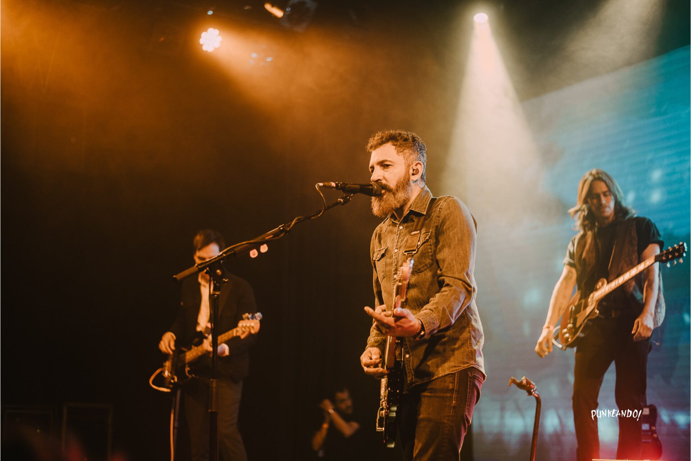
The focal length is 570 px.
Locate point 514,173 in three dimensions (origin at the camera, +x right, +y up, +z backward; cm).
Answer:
(172, 58, -579)

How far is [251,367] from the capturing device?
19.6ft

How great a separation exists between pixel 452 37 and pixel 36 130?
14.6 feet

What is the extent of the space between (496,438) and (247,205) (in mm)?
3523

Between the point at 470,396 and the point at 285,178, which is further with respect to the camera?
the point at 285,178

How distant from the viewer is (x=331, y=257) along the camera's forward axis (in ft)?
20.3

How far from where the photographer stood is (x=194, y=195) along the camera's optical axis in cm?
616

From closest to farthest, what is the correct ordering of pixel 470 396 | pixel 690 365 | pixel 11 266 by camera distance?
pixel 470 396
pixel 690 365
pixel 11 266

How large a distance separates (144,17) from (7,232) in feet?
8.01

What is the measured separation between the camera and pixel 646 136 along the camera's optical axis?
4.88 metres

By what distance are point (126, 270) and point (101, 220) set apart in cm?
56

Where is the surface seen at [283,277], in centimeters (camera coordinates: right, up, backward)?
(-67, -51, -612)

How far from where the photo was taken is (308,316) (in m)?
6.04

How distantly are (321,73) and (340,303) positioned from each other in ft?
8.38

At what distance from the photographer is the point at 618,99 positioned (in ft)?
16.7

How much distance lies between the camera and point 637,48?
5102 millimetres

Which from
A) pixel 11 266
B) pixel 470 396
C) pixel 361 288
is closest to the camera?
pixel 470 396

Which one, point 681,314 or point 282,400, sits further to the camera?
point 282,400

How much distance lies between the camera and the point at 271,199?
637 cm

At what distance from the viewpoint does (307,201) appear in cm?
628

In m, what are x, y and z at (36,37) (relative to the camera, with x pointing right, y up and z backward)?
(-2.84, 1.77, -5.21)

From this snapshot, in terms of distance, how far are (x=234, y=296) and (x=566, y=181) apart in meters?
3.31
